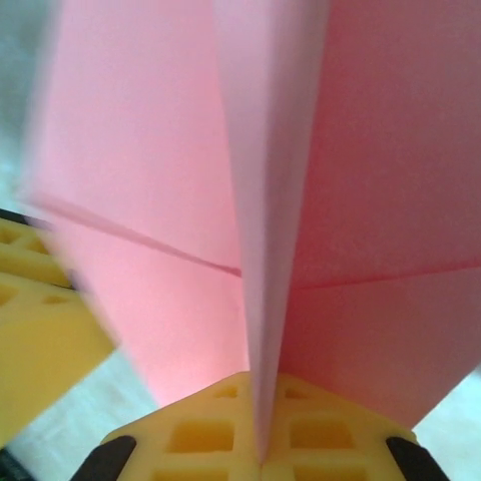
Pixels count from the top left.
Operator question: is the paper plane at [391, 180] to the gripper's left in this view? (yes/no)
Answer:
no
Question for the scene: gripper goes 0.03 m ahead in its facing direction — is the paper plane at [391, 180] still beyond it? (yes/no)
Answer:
no
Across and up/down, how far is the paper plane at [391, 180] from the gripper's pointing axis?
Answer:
0.029 m right / 0.047 m up
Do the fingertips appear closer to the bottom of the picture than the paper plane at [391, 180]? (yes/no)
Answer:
yes
